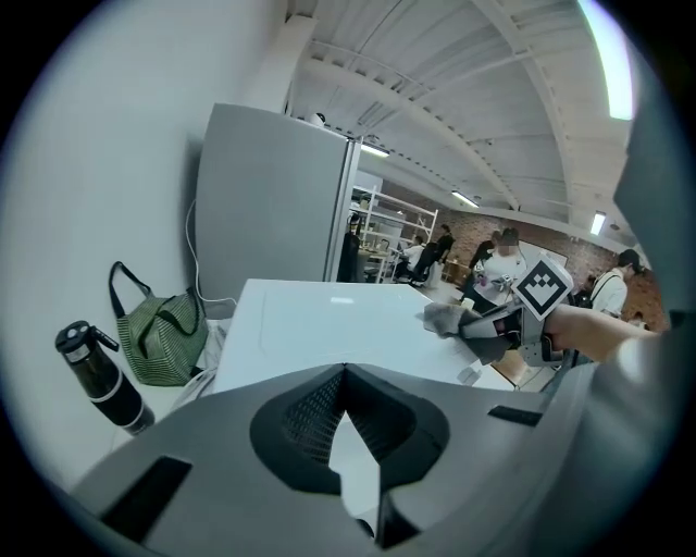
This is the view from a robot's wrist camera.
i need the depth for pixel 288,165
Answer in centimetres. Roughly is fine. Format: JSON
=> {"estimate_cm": 52}
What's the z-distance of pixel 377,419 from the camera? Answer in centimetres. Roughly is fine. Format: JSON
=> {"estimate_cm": 7}
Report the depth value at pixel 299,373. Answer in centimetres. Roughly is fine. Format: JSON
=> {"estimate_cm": 9}
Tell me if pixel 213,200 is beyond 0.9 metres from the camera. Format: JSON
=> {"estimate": false}
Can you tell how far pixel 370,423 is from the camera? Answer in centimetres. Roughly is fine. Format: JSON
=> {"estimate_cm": 7}
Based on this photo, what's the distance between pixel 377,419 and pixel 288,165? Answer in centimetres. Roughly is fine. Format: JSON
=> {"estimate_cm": 69}
